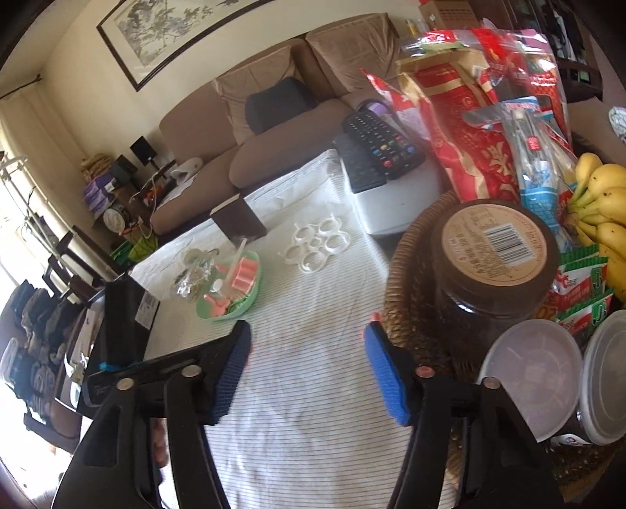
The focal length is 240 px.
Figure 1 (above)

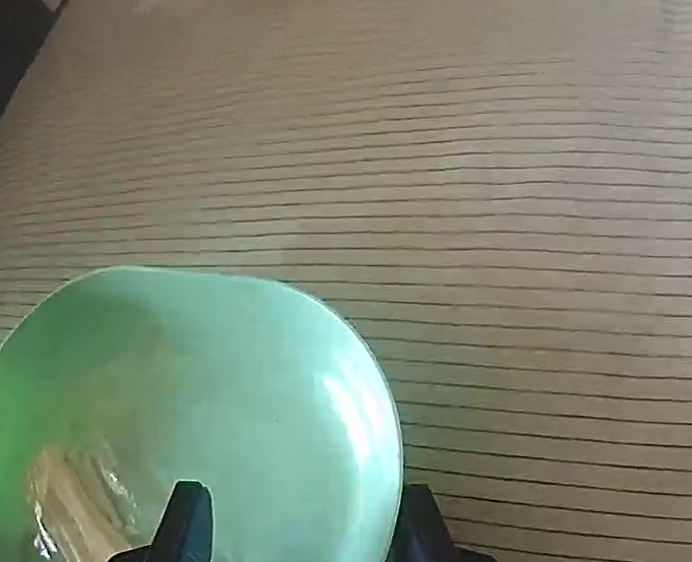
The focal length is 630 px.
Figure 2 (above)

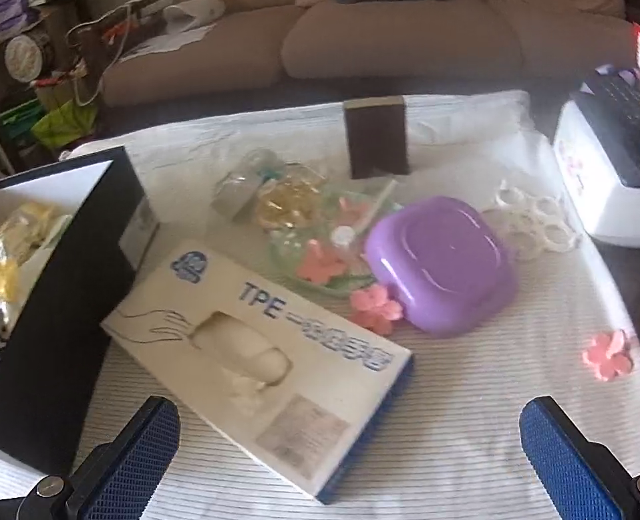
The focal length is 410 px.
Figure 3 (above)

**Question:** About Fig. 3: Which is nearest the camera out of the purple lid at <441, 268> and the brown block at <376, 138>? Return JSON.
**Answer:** {"answer": "purple lid"}

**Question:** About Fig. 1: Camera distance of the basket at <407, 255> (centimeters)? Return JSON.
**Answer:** {"answer_cm": 20.1}

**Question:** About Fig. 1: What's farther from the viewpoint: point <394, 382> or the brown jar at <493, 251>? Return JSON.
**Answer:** {"answer": "brown jar at <493, 251>"}

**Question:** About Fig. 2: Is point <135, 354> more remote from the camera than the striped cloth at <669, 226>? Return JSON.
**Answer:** {"answer": true}

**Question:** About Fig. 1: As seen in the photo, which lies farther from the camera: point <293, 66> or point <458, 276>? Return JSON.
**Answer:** {"answer": "point <293, 66>"}

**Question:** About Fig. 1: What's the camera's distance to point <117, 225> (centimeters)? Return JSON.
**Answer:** {"answer_cm": 152.9}

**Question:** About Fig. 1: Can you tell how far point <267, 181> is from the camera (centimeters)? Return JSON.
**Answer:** {"answer_cm": 104.5}

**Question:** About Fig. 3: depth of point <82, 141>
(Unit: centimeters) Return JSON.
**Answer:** {"answer_cm": 132.0}

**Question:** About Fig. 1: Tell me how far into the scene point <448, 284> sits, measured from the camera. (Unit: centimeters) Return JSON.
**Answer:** {"answer_cm": 13.5}

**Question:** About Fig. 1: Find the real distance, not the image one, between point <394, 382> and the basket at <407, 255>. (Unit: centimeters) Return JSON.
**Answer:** {"answer_cm": 14.9}

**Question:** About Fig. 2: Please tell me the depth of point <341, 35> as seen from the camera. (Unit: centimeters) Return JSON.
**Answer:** {"answer_cm": 20.9}

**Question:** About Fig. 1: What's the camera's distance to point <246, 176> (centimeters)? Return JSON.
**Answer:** {"answer_cm": 102.2}

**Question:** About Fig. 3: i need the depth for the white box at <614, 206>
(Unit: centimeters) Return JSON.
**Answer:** {"answer_cm": 31.7}

